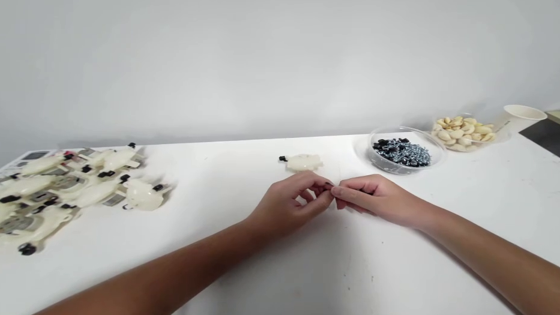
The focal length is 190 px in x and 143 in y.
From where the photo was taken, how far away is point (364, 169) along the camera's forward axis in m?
0.373

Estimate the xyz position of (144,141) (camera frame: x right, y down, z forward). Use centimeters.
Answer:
(-37.3, -6.2, 56.5)

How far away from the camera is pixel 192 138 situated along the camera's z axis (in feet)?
1.764

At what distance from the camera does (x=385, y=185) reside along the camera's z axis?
0.263m

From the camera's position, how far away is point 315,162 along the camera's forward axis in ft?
1.146

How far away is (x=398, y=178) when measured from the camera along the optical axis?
13.56 inches

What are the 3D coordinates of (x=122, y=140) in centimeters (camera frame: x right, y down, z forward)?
(-44.0, -7.0, 57.9)

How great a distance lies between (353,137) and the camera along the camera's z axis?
1.441 feet

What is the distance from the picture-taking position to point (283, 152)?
435 mm

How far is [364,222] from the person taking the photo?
0.995 feet

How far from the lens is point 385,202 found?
0.807ft

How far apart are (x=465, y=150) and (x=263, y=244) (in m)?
0.450

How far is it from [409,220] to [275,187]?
0.588 ft

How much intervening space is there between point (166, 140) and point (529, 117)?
866mm

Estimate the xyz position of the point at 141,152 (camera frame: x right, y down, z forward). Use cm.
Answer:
(-32.1, -1.9, 48.2)
